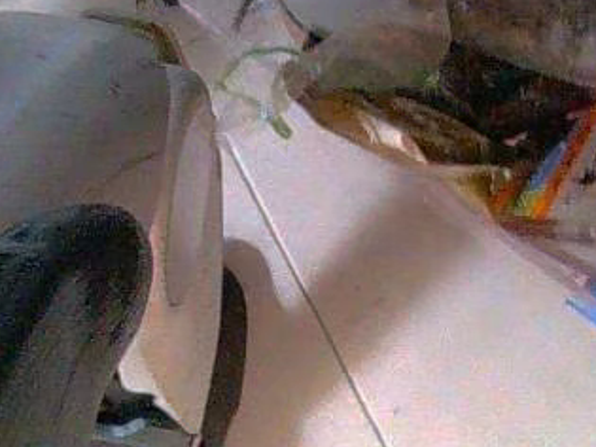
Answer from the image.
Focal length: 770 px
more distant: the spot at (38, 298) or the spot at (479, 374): spot at (479, 374)
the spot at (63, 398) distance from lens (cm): 8
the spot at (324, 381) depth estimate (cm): 58
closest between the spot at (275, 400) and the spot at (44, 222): spot at (44, 222)
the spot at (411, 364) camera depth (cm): 57
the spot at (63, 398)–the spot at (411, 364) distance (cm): 50
